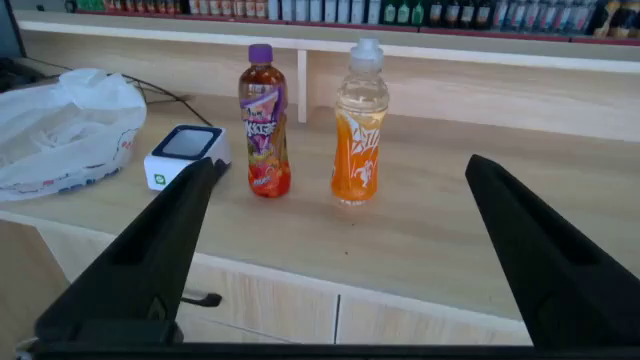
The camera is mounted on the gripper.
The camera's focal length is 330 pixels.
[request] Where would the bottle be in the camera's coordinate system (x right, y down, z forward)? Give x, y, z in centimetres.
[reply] (4.9, -10.0, 36.7)
